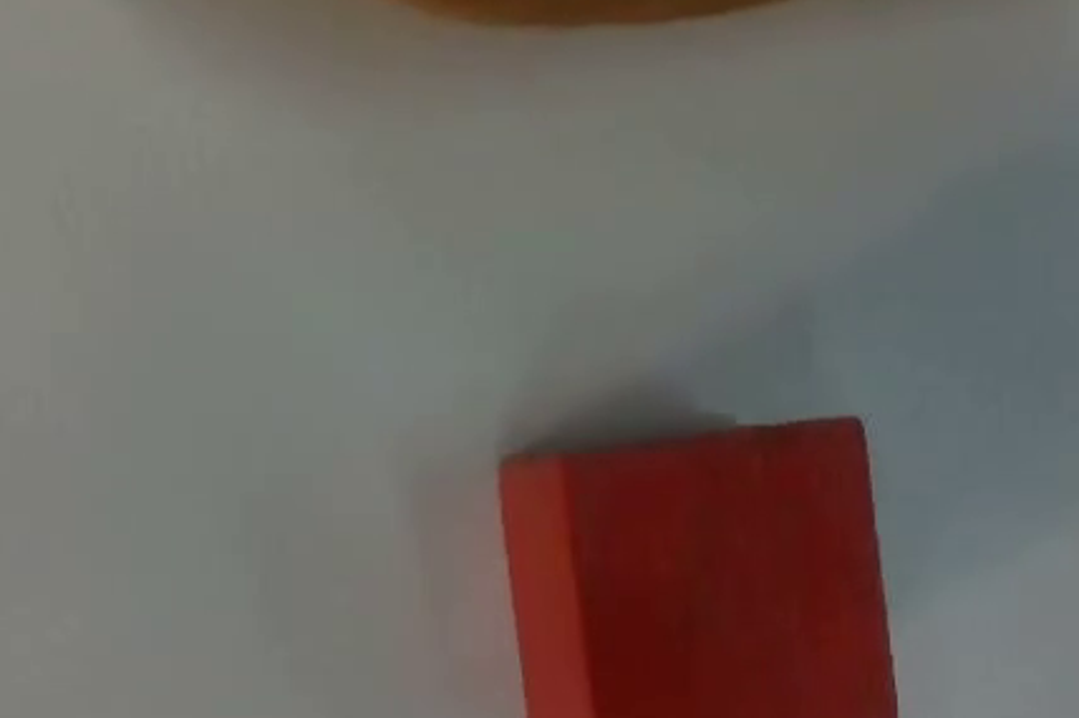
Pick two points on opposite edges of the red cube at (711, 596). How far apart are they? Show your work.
Real span ≈ 6.3 cm
Edge pixels: (516, 623), (881, 574)
Span in the image = √((881 - 516)² + (623 - 574)²) = 368 px
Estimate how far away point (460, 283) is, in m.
0.27
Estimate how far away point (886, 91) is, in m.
0.29
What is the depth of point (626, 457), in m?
0.23
